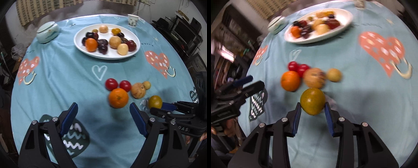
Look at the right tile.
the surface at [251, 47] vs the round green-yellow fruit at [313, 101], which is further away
The surface at [251, 47]
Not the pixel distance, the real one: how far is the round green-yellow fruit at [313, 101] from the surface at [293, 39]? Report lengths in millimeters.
242mm
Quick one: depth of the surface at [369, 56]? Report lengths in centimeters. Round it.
14cm
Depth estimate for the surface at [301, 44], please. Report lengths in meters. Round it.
0.23m
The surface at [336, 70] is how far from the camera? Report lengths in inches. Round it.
6in
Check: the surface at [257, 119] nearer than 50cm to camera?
Yes
